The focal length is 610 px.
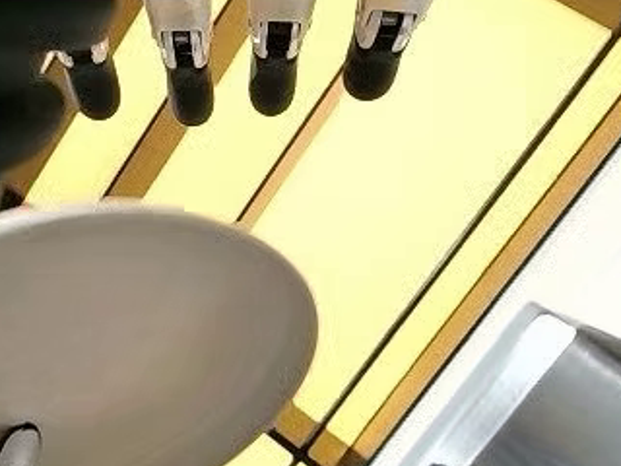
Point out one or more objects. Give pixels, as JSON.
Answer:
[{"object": "plate", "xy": [138, 358]}]

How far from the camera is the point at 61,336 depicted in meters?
0.20

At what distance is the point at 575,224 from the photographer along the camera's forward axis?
1.983 feet

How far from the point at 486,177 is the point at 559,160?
7.1cm

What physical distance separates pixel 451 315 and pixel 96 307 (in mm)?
569

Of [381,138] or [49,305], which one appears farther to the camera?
[381,138]

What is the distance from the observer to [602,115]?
71.4cm

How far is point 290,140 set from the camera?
29.88 inches

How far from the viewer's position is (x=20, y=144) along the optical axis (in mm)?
60

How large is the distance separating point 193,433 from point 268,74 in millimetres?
160

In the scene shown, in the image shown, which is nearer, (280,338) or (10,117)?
(10,117)

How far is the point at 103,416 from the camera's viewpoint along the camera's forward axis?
239mm

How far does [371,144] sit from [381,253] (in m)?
0.13

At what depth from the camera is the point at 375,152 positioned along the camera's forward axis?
29.19 inches

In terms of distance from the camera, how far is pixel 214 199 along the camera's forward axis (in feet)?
2.53

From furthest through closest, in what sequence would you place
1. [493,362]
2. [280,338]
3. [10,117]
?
[493,362] → [280,338] → [10,117]

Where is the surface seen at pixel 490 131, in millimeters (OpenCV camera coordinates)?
(190, -109, 731)

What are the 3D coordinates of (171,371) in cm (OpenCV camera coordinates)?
(-5.6, 5.7, 24.0)
